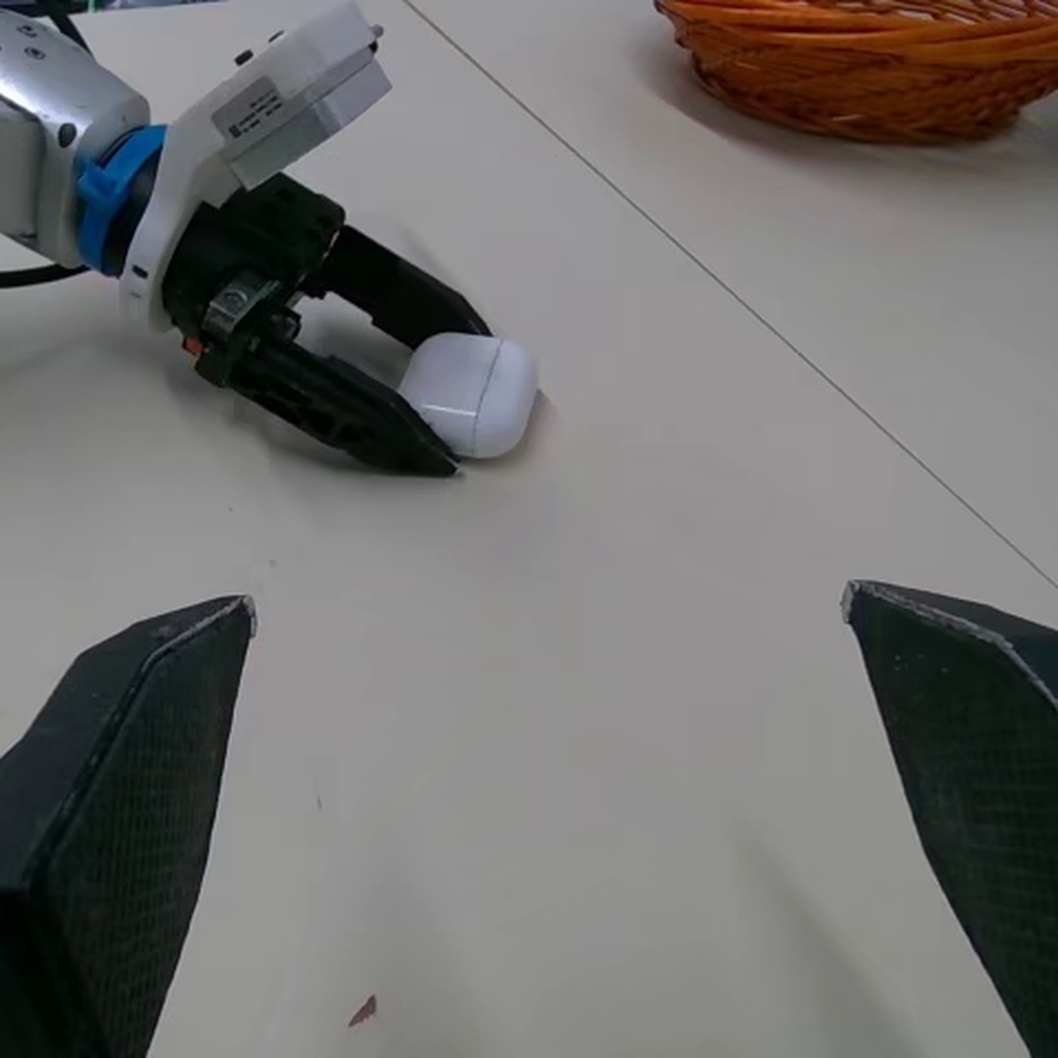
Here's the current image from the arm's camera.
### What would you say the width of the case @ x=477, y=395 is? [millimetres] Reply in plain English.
Width-wise, the case @ x=477, y=395 comes in at 48 millimetres.

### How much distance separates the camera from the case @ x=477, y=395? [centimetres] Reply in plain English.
The distance from the camera to the case @ x=477, y=395 is 30.7 centimetres.

